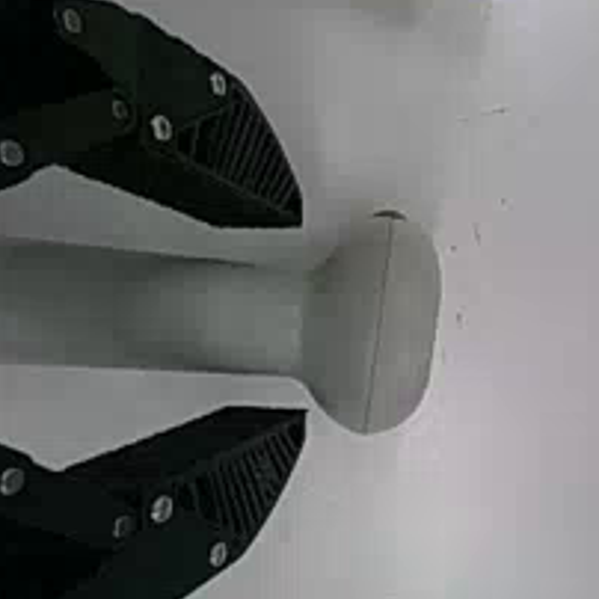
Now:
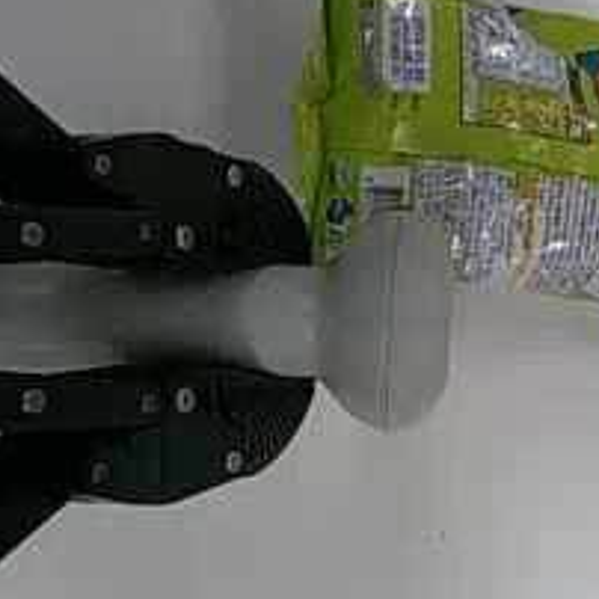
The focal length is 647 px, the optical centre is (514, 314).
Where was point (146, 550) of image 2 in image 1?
out of view
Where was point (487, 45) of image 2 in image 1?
out of view
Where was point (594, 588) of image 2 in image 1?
hidden
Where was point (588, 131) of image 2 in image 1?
out of view
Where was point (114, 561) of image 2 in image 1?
out of view
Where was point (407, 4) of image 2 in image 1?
out of view
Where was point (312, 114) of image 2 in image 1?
out of view
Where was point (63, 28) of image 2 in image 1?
out of view
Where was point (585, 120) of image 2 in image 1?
out of view
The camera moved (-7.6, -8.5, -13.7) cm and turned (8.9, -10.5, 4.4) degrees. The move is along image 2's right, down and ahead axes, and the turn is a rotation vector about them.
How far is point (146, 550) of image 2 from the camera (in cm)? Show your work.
Match in image 1: out of view, so can't triangulate
Estimated depth ≈ 26.8 cm
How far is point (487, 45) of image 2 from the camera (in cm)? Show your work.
Match in image 1: out of view, so can't triangulate
Estimated depth ≈ 27.9 cm
